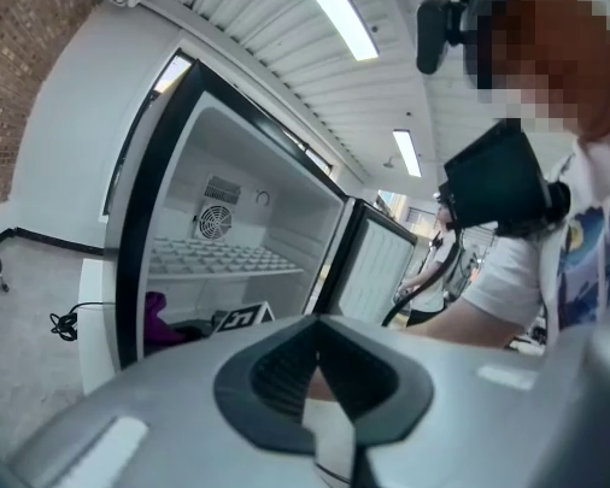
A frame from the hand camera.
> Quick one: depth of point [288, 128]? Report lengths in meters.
I'd estimate 2.683 m.
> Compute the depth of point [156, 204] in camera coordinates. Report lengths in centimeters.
About 12.5 cm.
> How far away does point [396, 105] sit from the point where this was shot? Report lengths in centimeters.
I'd say 160.7 cm.
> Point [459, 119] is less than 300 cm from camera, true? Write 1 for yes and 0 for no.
1
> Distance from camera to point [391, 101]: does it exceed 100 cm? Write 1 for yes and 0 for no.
1
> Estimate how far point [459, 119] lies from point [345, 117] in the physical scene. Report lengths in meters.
About 1.532 m apart.
